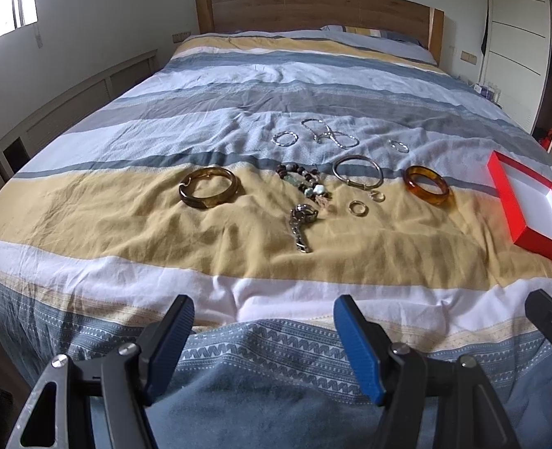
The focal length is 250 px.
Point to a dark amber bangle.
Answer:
[209,192]

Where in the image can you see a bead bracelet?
(303, 182)

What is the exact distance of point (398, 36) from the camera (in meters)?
1.252

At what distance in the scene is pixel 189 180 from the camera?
31.8 centimetres

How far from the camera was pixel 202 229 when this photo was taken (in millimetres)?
259

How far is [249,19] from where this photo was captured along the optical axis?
1389 mm

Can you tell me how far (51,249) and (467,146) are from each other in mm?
760

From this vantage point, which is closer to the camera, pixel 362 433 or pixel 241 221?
pixel 362 433

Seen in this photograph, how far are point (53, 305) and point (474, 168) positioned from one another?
67.7cm

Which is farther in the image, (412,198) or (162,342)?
(412,198)

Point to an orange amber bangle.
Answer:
(427, 190)

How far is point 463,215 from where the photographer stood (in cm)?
27.7

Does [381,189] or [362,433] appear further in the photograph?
[381,189]

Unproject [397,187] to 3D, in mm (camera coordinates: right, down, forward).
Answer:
(162, -50, 306)

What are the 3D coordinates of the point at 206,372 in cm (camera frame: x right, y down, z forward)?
(-4.4, 9.5, 13.8)

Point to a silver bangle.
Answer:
(357, 169)

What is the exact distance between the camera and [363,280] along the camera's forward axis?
21.1cm

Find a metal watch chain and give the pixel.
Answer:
(299, 215)

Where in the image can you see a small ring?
(359, 208)

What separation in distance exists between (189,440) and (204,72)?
105.7cm

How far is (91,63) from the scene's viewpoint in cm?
100.5

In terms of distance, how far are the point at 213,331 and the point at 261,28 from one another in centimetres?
196.0

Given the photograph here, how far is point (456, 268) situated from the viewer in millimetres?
215
